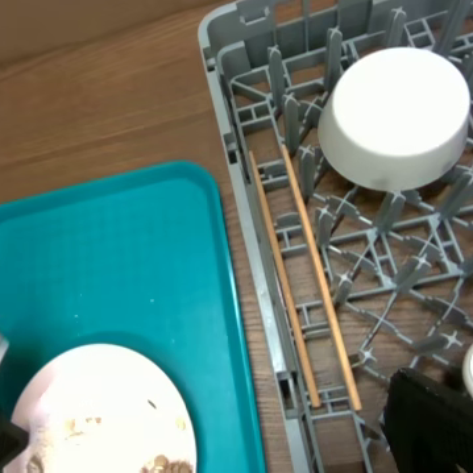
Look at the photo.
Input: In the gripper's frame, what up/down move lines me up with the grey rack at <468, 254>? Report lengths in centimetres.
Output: Down: 9.2 centimetres
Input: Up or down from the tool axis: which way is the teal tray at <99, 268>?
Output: Down
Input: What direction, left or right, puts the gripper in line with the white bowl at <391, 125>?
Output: Right
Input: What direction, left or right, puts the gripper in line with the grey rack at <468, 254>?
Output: Right
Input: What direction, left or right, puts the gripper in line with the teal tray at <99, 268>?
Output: Left
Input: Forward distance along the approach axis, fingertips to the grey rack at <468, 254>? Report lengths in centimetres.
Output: 24.6 centimetres
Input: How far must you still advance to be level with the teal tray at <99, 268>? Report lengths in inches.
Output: 12.9 inches
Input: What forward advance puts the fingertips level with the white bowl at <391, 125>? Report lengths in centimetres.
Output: 25.9 centimetres
